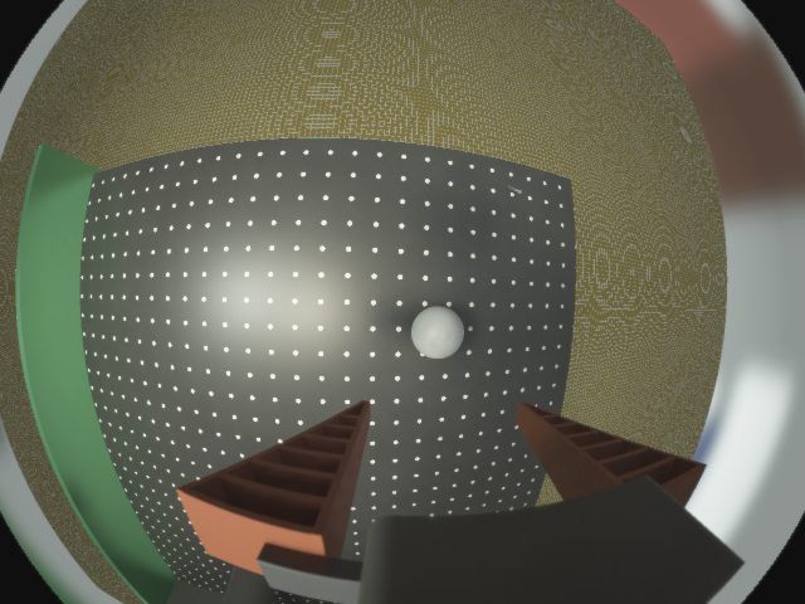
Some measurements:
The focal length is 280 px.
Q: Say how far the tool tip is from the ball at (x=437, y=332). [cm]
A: roughly 15.8cm
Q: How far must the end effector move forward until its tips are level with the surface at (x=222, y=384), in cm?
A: roughly 16.3cm
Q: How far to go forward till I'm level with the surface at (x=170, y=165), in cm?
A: roughly 15.2cm
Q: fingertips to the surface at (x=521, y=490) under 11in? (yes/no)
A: no
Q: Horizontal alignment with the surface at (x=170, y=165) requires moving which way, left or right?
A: left
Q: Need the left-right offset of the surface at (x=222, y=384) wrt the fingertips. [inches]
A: 9.6in to the left
